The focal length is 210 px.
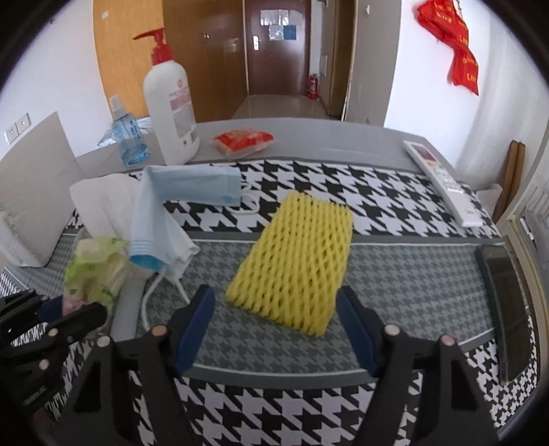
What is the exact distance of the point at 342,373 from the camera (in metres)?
0.11

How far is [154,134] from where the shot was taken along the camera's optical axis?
1.158 ft

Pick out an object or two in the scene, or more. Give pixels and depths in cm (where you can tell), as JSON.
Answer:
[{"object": "yellow foam net", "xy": [294, 260]}, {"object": "blue spray bottle", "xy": [128, 137], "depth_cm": 24.4}, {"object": "remote", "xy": [442, 181], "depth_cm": 21.0}, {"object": "white pump bottle", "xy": [170, 106], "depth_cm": 19.4}, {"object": "phone", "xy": [504, 292]}, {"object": "red snack packet", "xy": [243, 140], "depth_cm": 25.0}]

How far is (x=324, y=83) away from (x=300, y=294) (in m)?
3.23

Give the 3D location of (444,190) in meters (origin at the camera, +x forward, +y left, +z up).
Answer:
(0.201, -0.218, 0.055)

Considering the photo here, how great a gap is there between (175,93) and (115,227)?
16.9 centimetres

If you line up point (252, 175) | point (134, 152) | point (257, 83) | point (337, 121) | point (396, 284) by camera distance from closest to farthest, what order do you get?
1. point (396, 284)
2. point (252, 175)
3. point (134, 152)
4. point (337, 121)
5. point (257, 83)

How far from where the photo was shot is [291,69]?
2682 mm

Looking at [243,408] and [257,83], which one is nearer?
[243,408]

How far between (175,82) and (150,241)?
19.5cm

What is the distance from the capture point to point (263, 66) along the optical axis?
2640 mm

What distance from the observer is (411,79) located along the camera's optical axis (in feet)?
2.38

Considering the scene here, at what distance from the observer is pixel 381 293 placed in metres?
0.14

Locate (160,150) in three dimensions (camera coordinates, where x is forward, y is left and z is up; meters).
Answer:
(0.301, 0.197, 0.142)

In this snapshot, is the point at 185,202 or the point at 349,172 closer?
the point at 185,202

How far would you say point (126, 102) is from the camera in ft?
3.17

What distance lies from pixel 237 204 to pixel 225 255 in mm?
58

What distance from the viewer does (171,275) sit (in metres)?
0.15
